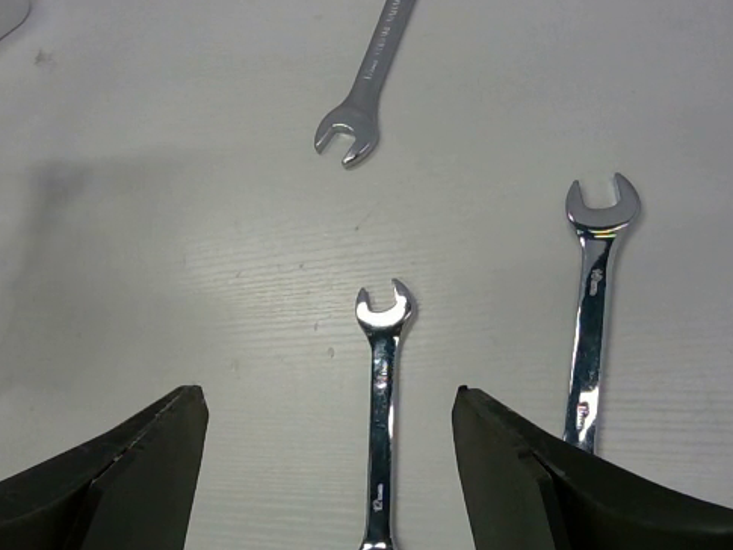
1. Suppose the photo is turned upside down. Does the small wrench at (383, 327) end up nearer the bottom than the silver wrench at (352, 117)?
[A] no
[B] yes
A
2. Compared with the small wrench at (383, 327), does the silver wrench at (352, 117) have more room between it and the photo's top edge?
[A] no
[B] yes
A
